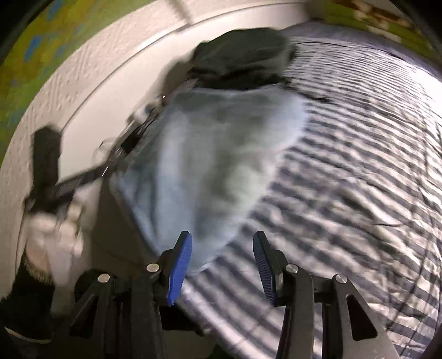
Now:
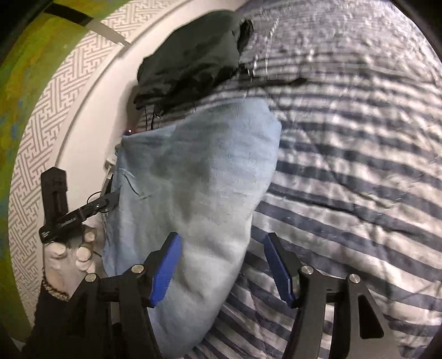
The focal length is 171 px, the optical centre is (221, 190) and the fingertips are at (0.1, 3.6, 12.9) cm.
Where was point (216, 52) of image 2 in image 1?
[272, 61]
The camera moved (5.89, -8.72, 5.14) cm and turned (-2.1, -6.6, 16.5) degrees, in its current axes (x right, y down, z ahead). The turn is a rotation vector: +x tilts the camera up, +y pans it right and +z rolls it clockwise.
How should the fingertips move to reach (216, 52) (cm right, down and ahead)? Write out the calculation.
Match in image 1: (272, 61)
Lens distortion: too large to triangulate
Estimated depth: about 19.2 cm
Right of the camera: about -0.7 cm
Down from the camera: about -20.6 cm
From the fingertips = (right, down, depth) - fingertips = (-0.7, -20.6, 19.2) - (0.1, 3.6, 12.9) = (-0.8, -24.2, 6.3) cm
Would closing now pinch that exact spot? no
